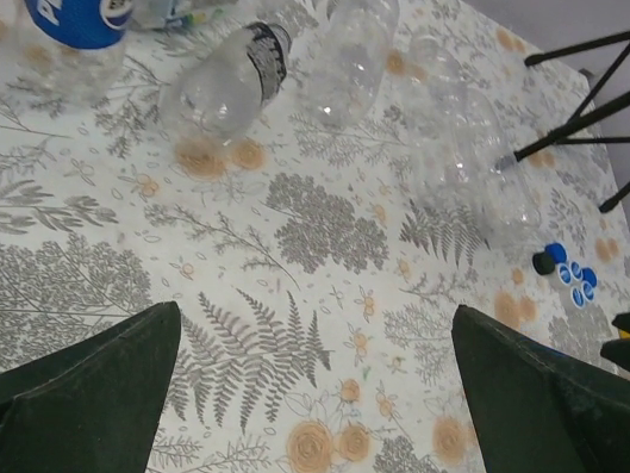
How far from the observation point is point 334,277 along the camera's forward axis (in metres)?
0.401

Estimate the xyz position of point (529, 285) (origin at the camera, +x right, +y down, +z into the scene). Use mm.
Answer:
(258, 59, 554)

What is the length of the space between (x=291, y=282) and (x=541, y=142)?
0.386 m

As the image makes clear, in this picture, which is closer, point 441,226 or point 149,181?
point 149,181

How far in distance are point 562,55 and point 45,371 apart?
79.6cm

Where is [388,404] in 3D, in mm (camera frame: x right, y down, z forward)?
(63, 142, 388)

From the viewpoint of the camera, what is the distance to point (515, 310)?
20.62 inches

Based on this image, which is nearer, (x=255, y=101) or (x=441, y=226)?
(x=255, y=101)

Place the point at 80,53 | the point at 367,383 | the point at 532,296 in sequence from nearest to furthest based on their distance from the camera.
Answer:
the point at 80,53 → the point at 367,383 → the point at 532,296

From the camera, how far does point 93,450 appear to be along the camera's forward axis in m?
0.094

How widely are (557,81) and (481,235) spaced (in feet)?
1.407

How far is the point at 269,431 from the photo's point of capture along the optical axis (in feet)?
1.067

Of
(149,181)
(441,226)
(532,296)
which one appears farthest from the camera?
(532,296)

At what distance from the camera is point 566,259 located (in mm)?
596

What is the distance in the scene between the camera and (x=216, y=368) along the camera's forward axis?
0.320 m

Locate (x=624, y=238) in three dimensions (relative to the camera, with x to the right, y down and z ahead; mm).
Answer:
(499, 4, 740)

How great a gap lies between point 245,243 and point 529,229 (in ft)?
1.310

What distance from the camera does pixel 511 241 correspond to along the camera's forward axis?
1.847ft

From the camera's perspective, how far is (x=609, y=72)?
2.098 ft

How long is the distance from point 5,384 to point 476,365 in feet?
0.357

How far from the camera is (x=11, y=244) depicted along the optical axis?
28.0cm

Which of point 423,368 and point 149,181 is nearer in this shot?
point 149,181

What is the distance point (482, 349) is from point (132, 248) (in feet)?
0.853
